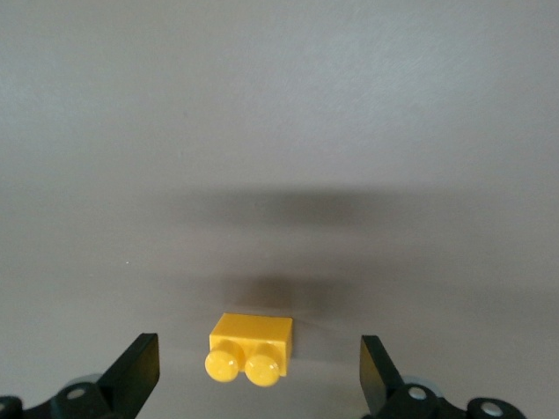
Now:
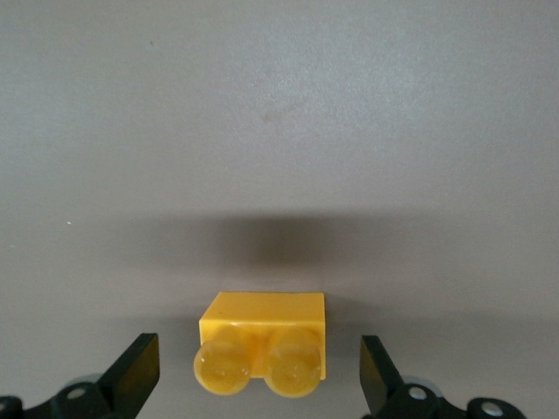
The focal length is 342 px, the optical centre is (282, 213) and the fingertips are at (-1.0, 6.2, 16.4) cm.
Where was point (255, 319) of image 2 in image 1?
[244, 336]
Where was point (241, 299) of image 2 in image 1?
[237, 320]
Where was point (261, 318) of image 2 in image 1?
[248, 336]
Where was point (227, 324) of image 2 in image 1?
[226, 339]
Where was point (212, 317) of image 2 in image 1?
[217, 333]
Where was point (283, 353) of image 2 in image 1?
[258, 359]
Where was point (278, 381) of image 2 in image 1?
[254, 376]
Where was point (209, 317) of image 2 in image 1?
[215, 333]
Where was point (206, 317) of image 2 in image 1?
[214, 332]
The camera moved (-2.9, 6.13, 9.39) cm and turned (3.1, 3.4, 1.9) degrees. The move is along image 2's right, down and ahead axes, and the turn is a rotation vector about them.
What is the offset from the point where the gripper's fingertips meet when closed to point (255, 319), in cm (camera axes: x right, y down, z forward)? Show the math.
Match in image 1: (244, 336)
Lens distortion: small
Corrected for the turn = (244, 336) rotated by (-3.1, -3.4, -1.9) degrees = (227, 360)
Shift in y = 360 - 319 = 41 px
Pixels from centre = 360 - 213 = 147 px
Depth = (focal length * move down - pixels from centre * move ahead) / shift = (342 * 6.13 - 147 * 9.39) / 41 = (2096.46 - 1380.33) / 41 = 716.13 / 41 = 17.5 cm
Right of the camera = (x - centre x) * depth / focal length = (255 - 282) * 17.5 / 342 = -1.4 cm
Down from the camera = (y - centre y) * depth / focal length = (319 - 213) * 17.5 / 342 = 5.4 cm
From the fingertips = (right, down, depth) - fingertips = (-1.4, 5.4, 17.5) - (-1.0, 6.2, 16.4) = (-0.4, -0.8, 1.1) cm
Between the fingers? maybe
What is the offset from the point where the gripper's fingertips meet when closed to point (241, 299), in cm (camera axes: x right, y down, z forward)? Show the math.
Match in image 1: (237, 320)
Lens distortion: small
Corrected for the turn = (237, 320) rotated by (-3.1, -3.4, -1.9) degrees = (219, 344)
Shift in y = 344 - 299 = 45 px
Pixels from centre = 344 - 213 = 131 px
Depth = (focal length * move down - pixels from centre * move ahead) / shift = (342 * 6.13 - 131 * 9.39) / 45 = (2096.46 - 1230.09) / 45 = 866.37 / 45 = 19.3 cm
Right of the camera = (x - centre x) * depth / focal length = (241 - 282) * 19.3 / 342 = -2.3 cm
Down from the camera = (y - centre y) * depth / focal length = (299 - 213) * 19.3 / 342 = 4.9 cm
From the fingertips = (right, down, depth) - fingertips = (-2.3, 4.9, 19.3) - (-1.0, 6.2, 16.4) = (-1.3, -1.3, 2.9) cm
Between the fingers? no
